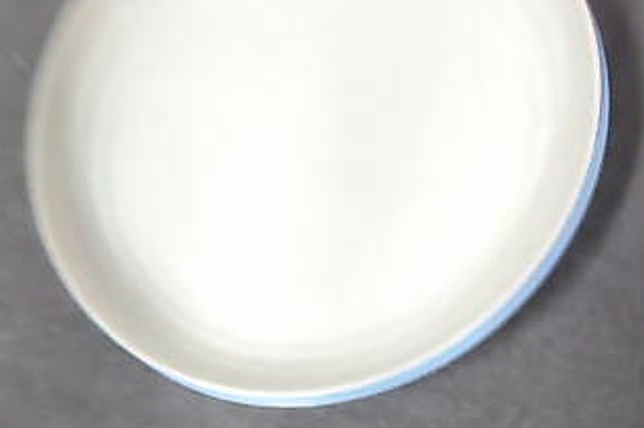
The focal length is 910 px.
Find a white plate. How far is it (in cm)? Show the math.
Pixel: (315, 118)
Edge pixels: (27, 130), (606, 130)
Size in the image = 606 - 27 = 579 px
Actual size ≈ 21.2 cm
Distance from the camera = focal length × actual size / size in the image = 910 × 21.2 / 579 = 33.3 cm
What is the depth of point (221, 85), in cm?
35.3
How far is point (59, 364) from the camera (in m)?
0.365
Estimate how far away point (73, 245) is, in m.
0.353
